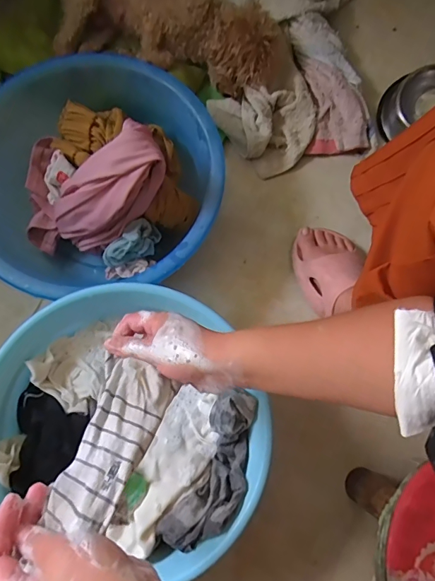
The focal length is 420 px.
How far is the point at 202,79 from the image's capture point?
2.371 feet

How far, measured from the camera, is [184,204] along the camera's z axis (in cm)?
58.6

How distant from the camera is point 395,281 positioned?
0.45 meters

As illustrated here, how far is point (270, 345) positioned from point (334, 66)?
61.1 centimetres

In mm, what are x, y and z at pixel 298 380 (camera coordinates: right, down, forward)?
(64, 71, 327)

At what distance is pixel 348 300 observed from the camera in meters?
0.56

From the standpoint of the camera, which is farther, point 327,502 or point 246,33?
point 246,33

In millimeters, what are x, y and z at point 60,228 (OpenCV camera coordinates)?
(-224, -88, 593)

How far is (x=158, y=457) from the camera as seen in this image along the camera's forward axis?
1.653 feet

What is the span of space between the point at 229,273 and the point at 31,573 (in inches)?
18.46

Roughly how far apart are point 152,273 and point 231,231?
0.20 metres

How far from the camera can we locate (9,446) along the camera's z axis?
502 millimetres

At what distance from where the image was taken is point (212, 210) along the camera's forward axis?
1.825ft

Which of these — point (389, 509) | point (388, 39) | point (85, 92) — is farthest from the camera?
point (388, 39)

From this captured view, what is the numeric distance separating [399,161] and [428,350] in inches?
10.39

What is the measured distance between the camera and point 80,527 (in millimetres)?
281

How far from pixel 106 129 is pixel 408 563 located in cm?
63.5

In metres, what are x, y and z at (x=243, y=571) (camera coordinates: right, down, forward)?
(0.035, 0.381, 0.564)

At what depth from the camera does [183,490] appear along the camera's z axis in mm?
480

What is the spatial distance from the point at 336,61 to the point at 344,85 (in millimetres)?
45

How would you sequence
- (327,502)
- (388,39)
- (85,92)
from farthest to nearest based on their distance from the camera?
(388,39) > (85,92) > (327,502)

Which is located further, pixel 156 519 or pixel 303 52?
pixel 303 52

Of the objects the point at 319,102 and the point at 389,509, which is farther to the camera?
the point at 319,102
